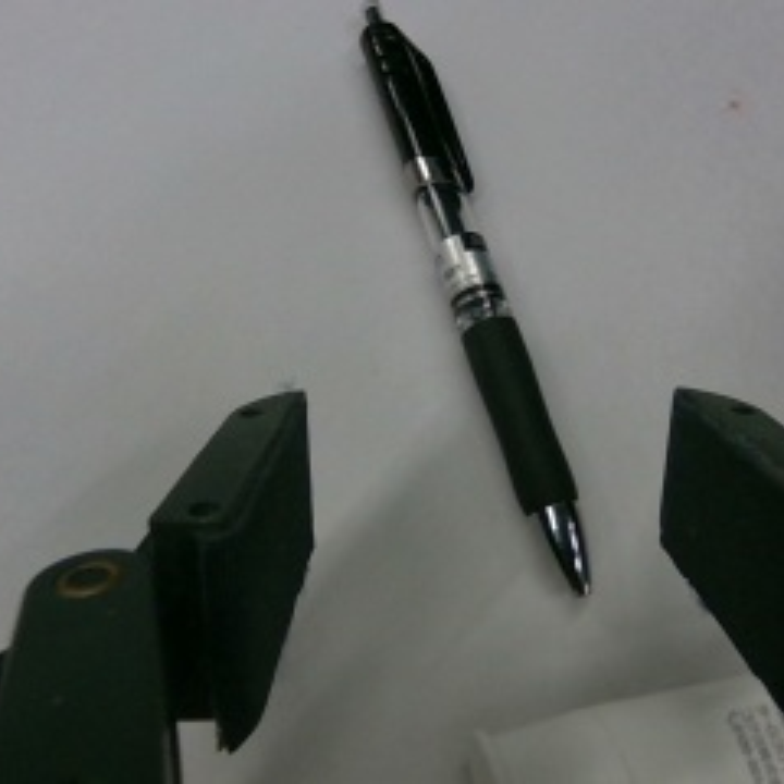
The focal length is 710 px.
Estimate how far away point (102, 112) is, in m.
0.171
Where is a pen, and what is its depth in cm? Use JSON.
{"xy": [485, 308], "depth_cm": 14.5}
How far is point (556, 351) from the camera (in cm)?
15.4
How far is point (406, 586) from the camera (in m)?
0.132
